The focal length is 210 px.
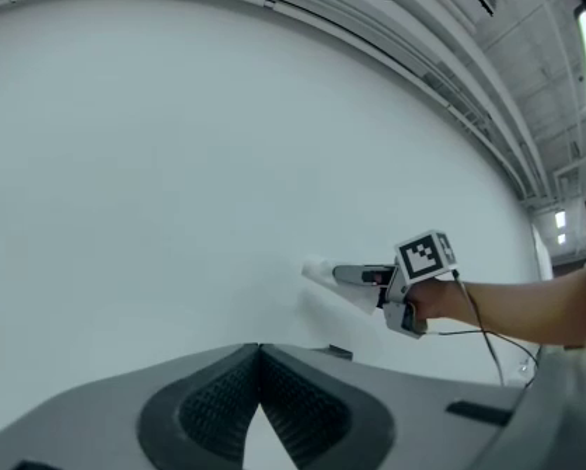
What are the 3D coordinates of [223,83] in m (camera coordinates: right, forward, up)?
(-0.202, 0.557, 0.482)

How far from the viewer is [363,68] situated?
0.998 m

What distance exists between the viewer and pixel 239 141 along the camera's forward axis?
0.524m

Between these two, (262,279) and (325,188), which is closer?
(262,279)

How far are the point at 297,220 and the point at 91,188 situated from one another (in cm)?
49.7

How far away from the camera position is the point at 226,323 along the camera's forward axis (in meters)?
0.400

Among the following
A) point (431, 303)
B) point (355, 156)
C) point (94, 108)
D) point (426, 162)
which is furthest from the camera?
point (426, 162)

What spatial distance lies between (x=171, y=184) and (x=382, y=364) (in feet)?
2.384

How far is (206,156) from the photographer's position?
472 mm

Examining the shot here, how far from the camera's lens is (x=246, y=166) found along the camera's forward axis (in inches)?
20.15

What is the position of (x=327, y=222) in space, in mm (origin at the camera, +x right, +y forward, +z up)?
(93, 576, 34)

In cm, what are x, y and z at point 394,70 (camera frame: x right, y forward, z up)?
(73.8, 120.7, 111.0)

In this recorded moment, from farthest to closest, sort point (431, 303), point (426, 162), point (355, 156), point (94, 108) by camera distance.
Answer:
point (426, 162) → point (355, 156) → point (94, 108) → point (431, 303)

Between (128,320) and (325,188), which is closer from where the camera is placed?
(128,320)

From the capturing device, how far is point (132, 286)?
1.094 ft

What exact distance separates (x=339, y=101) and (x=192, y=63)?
566 mm

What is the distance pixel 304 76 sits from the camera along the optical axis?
0.735 metres

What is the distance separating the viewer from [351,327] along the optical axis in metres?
0.527

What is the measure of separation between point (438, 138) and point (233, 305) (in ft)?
4.742

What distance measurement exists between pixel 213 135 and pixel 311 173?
0.953 ft

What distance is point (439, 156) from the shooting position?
1055 mm

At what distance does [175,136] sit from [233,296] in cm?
41.6

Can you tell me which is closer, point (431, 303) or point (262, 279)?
point (431, 303)
